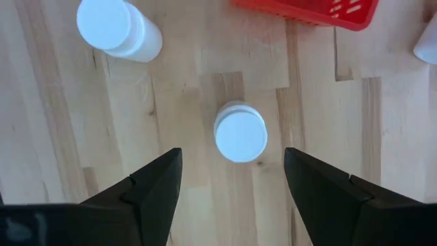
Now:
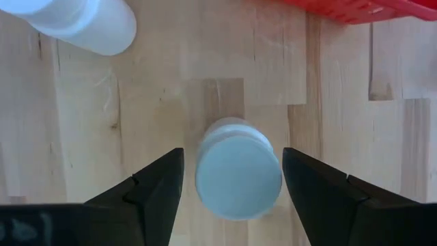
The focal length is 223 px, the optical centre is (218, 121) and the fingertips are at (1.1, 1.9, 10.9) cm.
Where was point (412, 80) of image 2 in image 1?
[366, 65]
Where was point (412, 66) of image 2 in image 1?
[366, 54]
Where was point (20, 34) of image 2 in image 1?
[80, 52]
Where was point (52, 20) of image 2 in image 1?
[121, 50]
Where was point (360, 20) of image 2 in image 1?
[323, 25]
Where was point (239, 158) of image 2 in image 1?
[243, 125]
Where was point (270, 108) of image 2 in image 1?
[263, 91]
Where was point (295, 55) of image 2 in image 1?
[279, 51]
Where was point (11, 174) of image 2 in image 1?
[83, 151]
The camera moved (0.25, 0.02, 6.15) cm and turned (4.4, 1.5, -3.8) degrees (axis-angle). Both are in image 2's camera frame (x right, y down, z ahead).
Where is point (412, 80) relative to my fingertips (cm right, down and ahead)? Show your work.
Match in image 1: (366, 65)
Lens distortion: small
With the camera's turn undone = (366, 65) rotated by (-4.4, -1.5, 3.8) degrees = (358, 93)
Parallax in x = 358 - 412 = -54 px
Pixels from centre = 358 - 218 = 140 px
Depth = (focal length * move right - pixels from centre * move ahead) / parallax = (223 * 0.25 - 140 * 6.15) / (-54) = (55.75 - 861) / (-54) = -805.25 / (-54) = 14.9 cm
Right of the camera: about 13.2 cm
Down from the camera: about -2.7 cm
From the fingertips = (right, down, depth) - fingertips = (13.2, -2.7, 14.9) - (1.1, 1.9, 10.9) = (12.1, -4.6, 4.0) cm
If I closed now, would that point be between the fingertips? no
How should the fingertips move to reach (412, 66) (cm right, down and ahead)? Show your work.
Match in image 1: (366, 54)
Lens distortion: small
With the camera's turn undone = (366, 54) rotated by (-4.4, -1.5, 3.8) degrees = (359, 83)
Parallax in x = 359 - 412 = -53 px
Pixels from centre = 359 - 218 = 141 px
Depth = (focal length * move right - pixels from centre * move ahead) / parallax = (223 * 0.25 - 141 * 6.15) / (-53) = (55.75 - 867.15) / (-53) = -811.4 / (-53) = 15.3 cm
Right of the camera: about 13.6 cm
Down from the camera: about -3.8 cm
From the fingertips = (right, down, depth) - fingertips = (13.6, -3.8, 15.3) - (1.1, 1.9, 10.9) = (12.5, -5.7, 4.4) cm
If I closed now, would that point be between the fingertips? no
